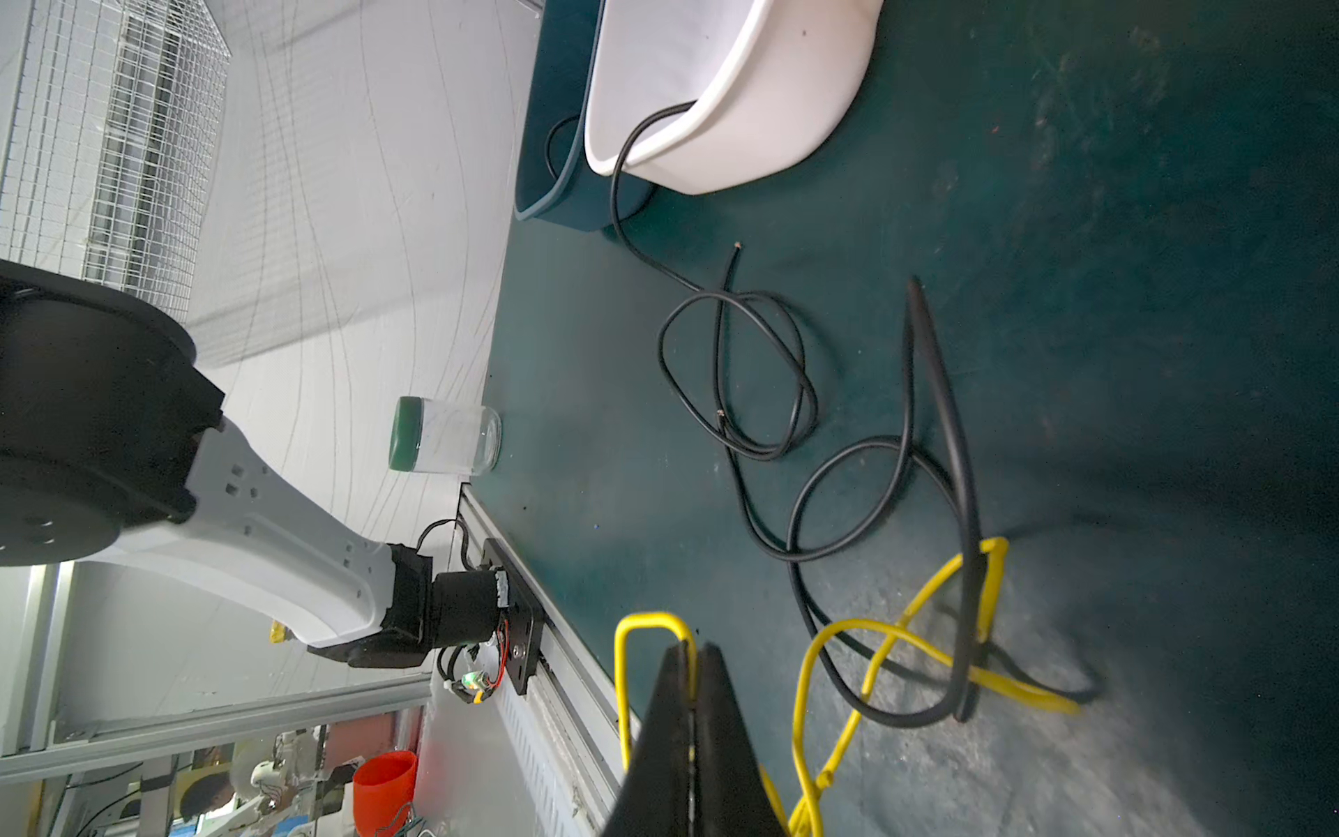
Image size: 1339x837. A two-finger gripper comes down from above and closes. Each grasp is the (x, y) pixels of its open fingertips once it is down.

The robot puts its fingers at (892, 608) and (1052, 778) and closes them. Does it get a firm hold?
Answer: Yes

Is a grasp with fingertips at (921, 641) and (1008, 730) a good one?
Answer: Yes

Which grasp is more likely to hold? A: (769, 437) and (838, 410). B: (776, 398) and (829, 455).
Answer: B

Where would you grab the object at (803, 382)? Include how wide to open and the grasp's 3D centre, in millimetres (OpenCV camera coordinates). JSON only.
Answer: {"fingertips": [[700, 451], [752, 275]], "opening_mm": 86, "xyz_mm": [17, -18, 235]}

